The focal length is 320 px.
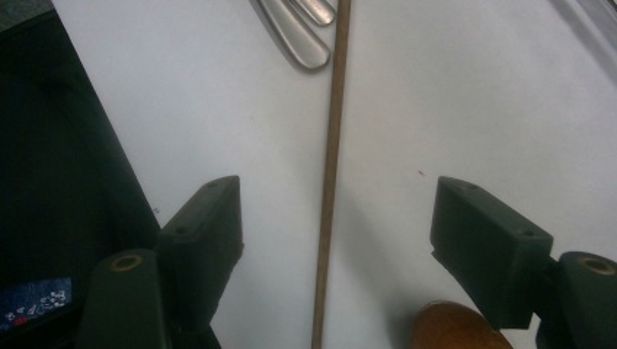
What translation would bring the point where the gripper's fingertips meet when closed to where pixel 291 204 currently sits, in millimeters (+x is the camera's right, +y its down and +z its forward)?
(-17, 8, 49)

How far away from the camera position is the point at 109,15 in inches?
7.01

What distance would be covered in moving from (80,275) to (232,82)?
13.9cm

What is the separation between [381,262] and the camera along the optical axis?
156mm

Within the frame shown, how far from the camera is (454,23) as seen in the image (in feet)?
0.560

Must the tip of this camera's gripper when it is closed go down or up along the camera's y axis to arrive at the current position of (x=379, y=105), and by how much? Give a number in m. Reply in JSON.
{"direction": "up", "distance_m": 0.043}

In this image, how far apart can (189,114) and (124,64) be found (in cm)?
4.8

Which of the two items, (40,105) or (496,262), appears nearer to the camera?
(496,262)

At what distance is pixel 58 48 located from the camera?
0.292 metres

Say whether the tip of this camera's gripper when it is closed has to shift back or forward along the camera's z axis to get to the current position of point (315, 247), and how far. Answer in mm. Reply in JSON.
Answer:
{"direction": "forward", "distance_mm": 46}

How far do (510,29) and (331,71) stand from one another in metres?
0.099

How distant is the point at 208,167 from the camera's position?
165mm

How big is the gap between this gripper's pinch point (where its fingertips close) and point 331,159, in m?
0.052

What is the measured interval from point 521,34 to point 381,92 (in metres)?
0.082

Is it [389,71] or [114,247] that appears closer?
[389,71]

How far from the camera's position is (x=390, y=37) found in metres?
0.171

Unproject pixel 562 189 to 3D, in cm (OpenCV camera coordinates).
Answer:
(12.8, 0.7, 15.8)

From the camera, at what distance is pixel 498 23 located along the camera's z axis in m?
0.170

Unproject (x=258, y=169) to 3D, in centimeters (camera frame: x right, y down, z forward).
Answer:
(-2.6, -0.3, 16.4)

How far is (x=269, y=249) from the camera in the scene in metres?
0.158

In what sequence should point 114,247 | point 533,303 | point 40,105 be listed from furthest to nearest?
1. point 40,105
2. point 114,247
3. point 533,303

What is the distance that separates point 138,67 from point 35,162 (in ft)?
0.294

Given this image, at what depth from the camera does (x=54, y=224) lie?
180 mm

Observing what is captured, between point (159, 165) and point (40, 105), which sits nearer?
point (159, 165)

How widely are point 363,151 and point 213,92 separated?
8.6cm

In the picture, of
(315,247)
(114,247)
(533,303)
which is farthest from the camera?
(114,247)

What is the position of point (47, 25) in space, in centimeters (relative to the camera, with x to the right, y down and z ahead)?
(-25.3, -14.5, 30.5)
